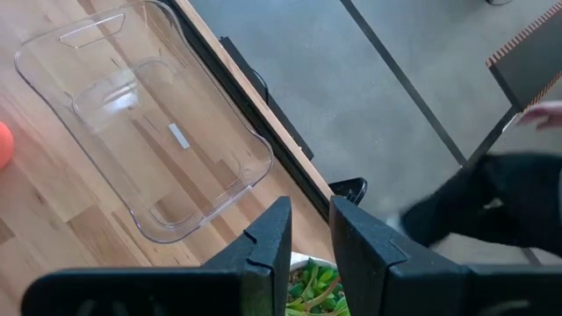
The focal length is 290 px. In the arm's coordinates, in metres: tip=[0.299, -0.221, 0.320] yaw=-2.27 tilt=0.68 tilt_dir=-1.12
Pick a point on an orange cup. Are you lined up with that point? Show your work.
Orange cup: pixel (6, 139)
Where the gripper would land if lowered vertically: (221, 225)
Error right in the image ≈ -0.261 m
Error up in the image ≈ 0.096 m
Image right, in the arm's axes = (cos(yaw), sin(yaw)) = (cos(-2.27), sin(-2.27)) = (-0.644, -0.765)
Image up, in the arm's axes = (-sin(yaw), cos(yaw)) = (0.765, -0.644)
Move = error right · image right + error up · image up = -0.261 · (-0.644, -0.765) + 0.096 · (0.765, -0.644) = (0.242, 0.138) m
Goal = tip + move = (0.299, -0.221) + (0.242, 0.138) = (0.541, -0.083) m
Length of the move = √(0.242² + 0.138²) = 0.279 m
Lined up (within 0.02 m)? 0.279 ≥ 0.02, so no
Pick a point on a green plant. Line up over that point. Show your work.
Green plant: pixel (317, 298)
Where the gripper would land if lowered vertically: (221, 225)
Error right in the image ≈ 0.085 m
Error up in the image ≈ -0.073 m
Image right, in the arm's axes = (cos(yaw), sin(yaw)) = (cos(-2.27), sin(-2.27)) = (-0.644, -0.765)
Image up, in the arm's axes = (-sin(yaw), cos(yaw)) = (0.765, -0.644)
Move = error right · image right + error up · image up = 0.085 · (-0.644, -0.765) + (-0.073) · (0.765, -0.644) = (-0.111, -0.018) m
Goal = tip + move = (0.299, -0.221) + (-0.111, -0.018) = (0.188, -0.239) m
Length of the move = √((-0.111)² + (-0.018)²) = 0.112 m
Already lined up (within 0.02 m)? 0.112 ≥ 0.02, so no
